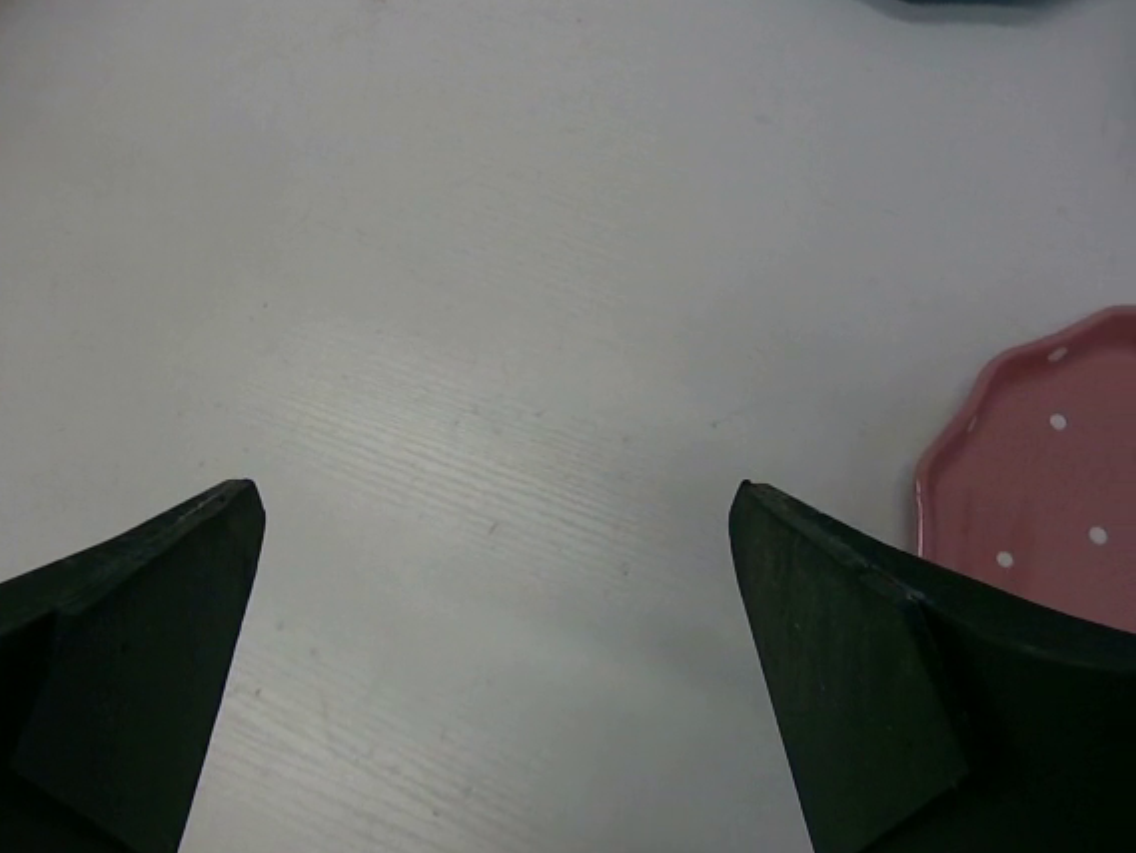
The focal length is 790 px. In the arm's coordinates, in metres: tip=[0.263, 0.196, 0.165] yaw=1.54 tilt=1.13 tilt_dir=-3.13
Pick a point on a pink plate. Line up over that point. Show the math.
Pink plate: at (1027, 480)
Where the gripper would land: (541, 554)
Error right in the picture ≈ 0.179 m
Error up in the picture ≈ 0.024 m
Picture right, in the arm's axes = (cos(yaw), sin(yaw)) = (cos(1.54), sin(1.54)) = (0.031, 1.000)
Picture up, in the arm's axes = (-sin(yaw), cos(yaw)) = (-1.000, 0.031)
Move = error right × picture right + error up × picture up = 0.179 × (0.031, 1.000) + 0.024 × (-1.000, 0.031) = (-0.018, 0.180) m
New position = tip + move = (0.263, 0.196) + (-0.018, 0.180) = (0.245, 0.376) m
Length of the move = √((-0.018)² + 0.180²) = 0.181 m
Lined up before the move (within 0.02 m)? 0.181 ≥ 0.02, so no
